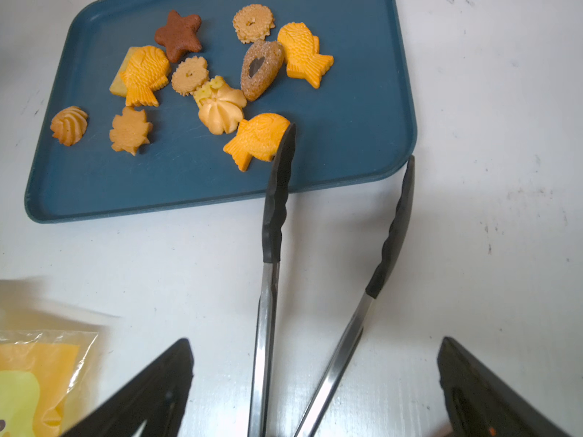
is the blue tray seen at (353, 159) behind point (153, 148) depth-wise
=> no
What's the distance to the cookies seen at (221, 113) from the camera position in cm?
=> approx. 23.0 cm
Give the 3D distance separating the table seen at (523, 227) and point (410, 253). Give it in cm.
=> approx. 7.7 cm
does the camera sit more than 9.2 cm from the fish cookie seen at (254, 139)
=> yes
